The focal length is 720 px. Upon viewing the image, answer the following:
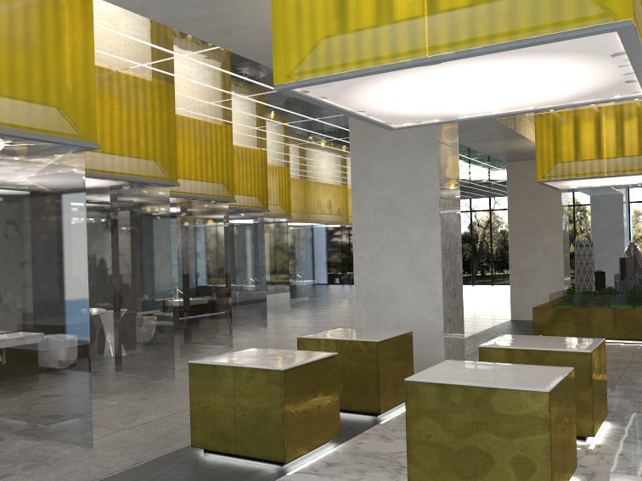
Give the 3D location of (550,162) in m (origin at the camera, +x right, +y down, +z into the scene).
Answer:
(5.71, -2.00, 20.76)

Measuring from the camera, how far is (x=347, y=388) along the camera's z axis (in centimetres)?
1113

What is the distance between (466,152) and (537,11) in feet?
70.9

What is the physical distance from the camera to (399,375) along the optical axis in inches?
461

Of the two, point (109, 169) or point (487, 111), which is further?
point (109, 169)

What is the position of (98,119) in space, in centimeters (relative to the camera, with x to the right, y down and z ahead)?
(-379, -213, 1218)

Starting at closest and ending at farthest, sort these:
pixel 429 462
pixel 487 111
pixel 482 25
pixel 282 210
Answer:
pixel 482 25
pixel 429 462
pixel 487 111
pixel 282 210

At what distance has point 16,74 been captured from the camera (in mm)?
7725

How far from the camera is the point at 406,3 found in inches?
278

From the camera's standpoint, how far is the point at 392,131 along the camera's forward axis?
1411cm

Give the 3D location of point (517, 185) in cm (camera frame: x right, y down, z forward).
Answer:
(639, -184, 2691)

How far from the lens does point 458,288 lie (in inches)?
578

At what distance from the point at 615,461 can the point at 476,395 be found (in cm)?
270

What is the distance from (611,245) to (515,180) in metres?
22.5

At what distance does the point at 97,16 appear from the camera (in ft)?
32.6

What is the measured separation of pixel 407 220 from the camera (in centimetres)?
1400

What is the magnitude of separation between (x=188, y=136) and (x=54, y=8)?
9.17 meters

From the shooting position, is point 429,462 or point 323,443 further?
point 323,443

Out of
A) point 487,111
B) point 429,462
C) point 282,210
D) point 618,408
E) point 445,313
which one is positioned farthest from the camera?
point 282,210

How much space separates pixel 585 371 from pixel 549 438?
9.83 feet

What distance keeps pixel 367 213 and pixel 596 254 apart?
3624 cm

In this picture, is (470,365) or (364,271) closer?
(470,365)

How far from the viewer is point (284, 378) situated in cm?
824
